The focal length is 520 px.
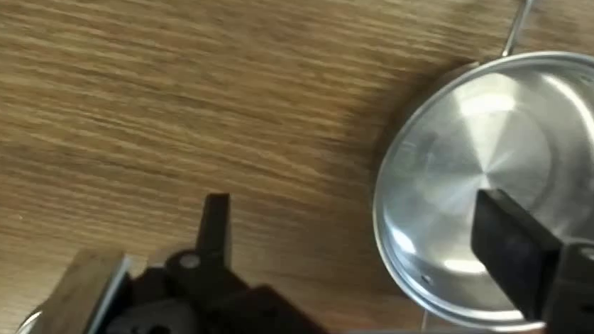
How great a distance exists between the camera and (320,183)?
0.203 meters

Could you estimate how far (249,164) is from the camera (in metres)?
0.199

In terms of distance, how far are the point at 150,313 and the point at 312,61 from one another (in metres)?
0.116

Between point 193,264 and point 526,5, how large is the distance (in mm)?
147

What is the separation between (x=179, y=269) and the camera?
0.367 ft

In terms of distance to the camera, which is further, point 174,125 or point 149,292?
point 174,125

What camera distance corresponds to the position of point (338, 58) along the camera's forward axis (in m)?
0.189

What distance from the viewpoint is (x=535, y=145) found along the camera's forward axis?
197mm

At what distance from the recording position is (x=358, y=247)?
0.213 meters

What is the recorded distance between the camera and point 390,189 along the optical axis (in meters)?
0.193

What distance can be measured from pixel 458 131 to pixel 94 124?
5.28 inches

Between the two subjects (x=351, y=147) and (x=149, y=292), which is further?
(x=351, y=147)

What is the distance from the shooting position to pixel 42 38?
0.179m

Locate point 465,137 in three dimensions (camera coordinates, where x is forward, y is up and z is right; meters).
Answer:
(0.193, 0.011, 0.061)

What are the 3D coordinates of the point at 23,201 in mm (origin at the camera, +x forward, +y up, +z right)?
(198, -13, -107)

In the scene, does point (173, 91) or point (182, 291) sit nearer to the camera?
point (182, 291)

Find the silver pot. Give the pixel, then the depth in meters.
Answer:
(475, 130), 0.193 meters

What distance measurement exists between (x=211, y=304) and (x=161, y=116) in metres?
0.110
